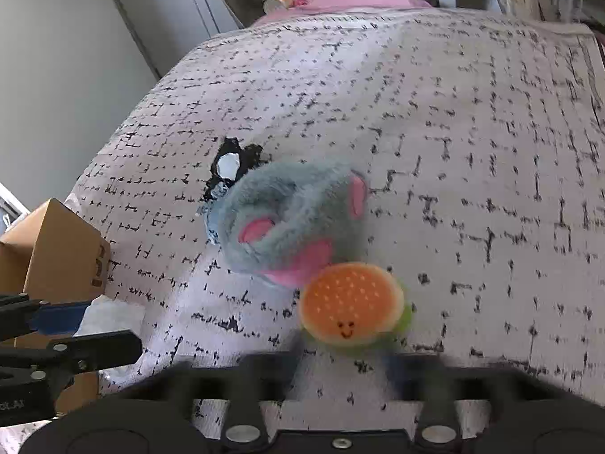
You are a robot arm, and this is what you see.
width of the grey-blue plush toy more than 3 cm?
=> Yep
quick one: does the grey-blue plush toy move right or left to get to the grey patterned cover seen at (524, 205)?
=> Right
